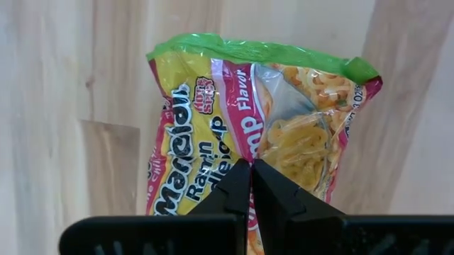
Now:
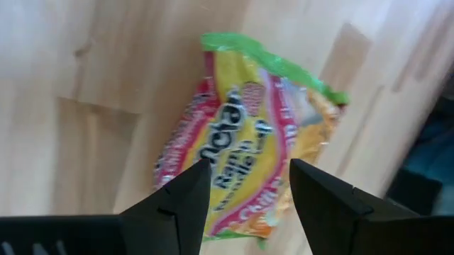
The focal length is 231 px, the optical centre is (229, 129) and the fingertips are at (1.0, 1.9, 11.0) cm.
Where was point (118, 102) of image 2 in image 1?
[121, 120]
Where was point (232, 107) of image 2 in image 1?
[177, 107]
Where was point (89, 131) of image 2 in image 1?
[105, 146]
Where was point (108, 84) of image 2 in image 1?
[111, 105]
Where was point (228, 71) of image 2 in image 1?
[167, 73]
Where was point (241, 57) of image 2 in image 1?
[180, 55]
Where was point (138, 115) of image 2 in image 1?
[139, 129]
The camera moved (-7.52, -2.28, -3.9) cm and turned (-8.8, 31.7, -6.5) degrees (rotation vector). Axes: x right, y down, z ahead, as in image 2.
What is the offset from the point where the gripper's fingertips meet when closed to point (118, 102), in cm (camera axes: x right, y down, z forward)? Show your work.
Same point in image 1: (121, 120)
Lens distortion: small
With the camera's turn undone = (121, 120) rotated by (8.8, -31.7, 6.5) degrees = (-126, 33)
Parallax in x = -126 − 118 = -244 px
Pixels from centre = -126 − 229 = -355 px
Depth = (focal length × move right − pixels from centre × move ahead) ÷ parallax = (231 × (-7.52) − (-355) × (-3.9)) ÷ (-244) = (-1737.12 − 1384.5) ÷ (-244) = -3121.62 ÷ (-244) = 12.8 cm
Right of the camera = (x − centre x) × depth ÷ focal length = (118 − 229) × 12.8 ÷ 231 = -6.2 cm
Down from the camera = (y − centre y) × depth ÷ focal length = (102 − 129) × 12.8 ÷ 231 = -1.5 cm
From the fingertips = (right, down, depth) − fingertips = (-6.2, -1.5, 12.8) − (1.0, 1.9, 11.0) = (-7.2, -3.4, 1.8) cm
Between the fingers? no
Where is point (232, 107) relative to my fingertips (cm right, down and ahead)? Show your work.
Same point in image 1: (177, 107)
Lens distortion: small
With the camera's turn undone = (177, 107) rotated by (8.8, -31.7, 6.5) degrees = (4, 37)
Parallax in x = 4 − 232 = -228 px
Pixels from centre = 4 − 229 = -225 px
Depth = (focal length × move right − pixels from centre × move ahead) ÷ parallax = (231 × (-7.52) − (-225) × (-3.9)) ÷ (-228) = (-1737.12 − 877.5) ÷ (-228) = -2614.62 ÷ (-228) = 11.5 cm
Right of the camera = (x − centre x) × depth ÷ focal length = (232 − 229) × 11.5 ÷ 231 = 0.1 cm
Down from the camera = (y − centre y) × depth ÷ focal length = (107 − 129) × 11.5 ÷ 231 = -1.1 cm
From the fingertips = (right, down, depth) − fingertips = (0.1, -1.1, 11.5) − (1.0, 1.9, 11.0) = (-0.9, -3.0, 0.5) cm
Between the fingers? no
